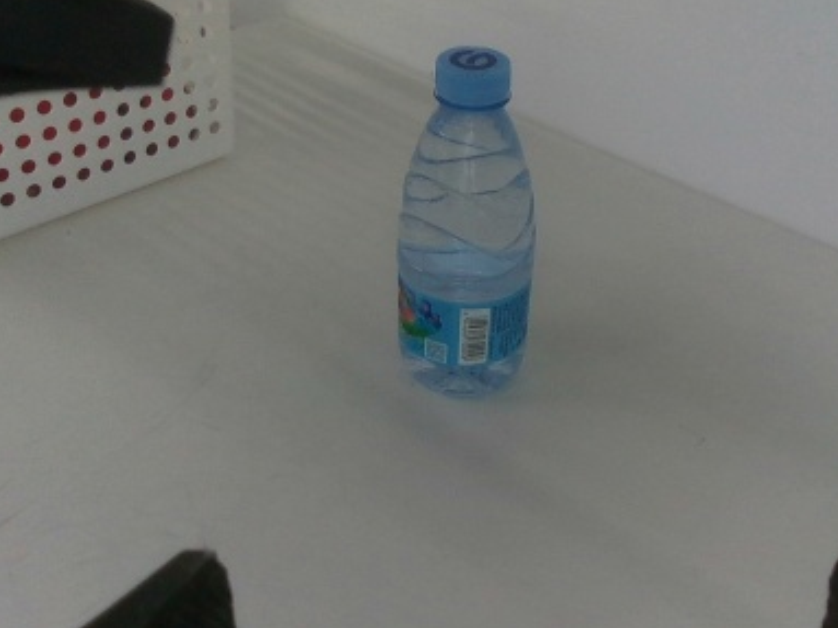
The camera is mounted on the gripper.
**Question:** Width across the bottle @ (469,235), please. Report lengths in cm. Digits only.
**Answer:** 6.2

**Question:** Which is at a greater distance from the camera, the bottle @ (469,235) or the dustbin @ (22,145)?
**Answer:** dustbin

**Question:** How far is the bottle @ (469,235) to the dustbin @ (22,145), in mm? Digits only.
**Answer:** 282

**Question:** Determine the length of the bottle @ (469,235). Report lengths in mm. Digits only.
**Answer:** 167

